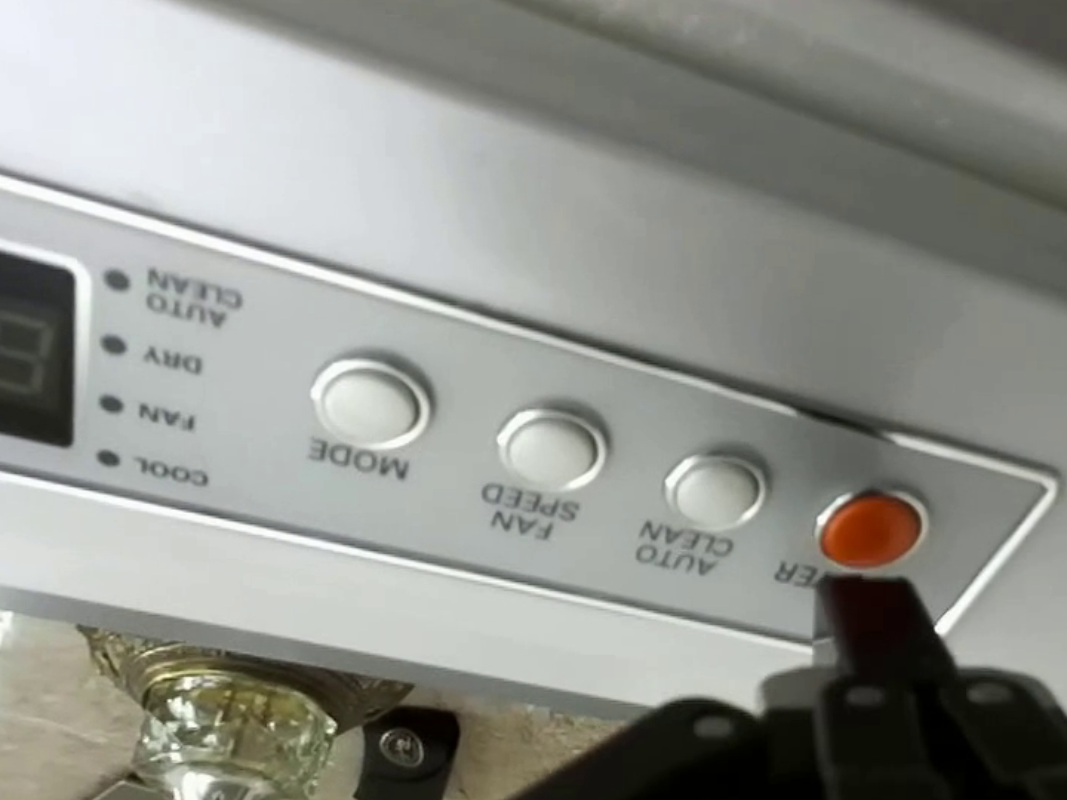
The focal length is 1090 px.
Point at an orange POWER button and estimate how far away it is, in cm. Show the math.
Location: (878, 520)
Edge pixels: (818, 530), (923, 530)
Apparent size = 923 - 818 = 105 px
Physical size ≈ 1.7 cm
Distance = focal length * physical size / apparent size = 1090 * 1.7 / 105 = 17.6 cm
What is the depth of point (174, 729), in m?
0.63
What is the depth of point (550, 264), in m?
0.14
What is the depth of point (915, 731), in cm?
12.0
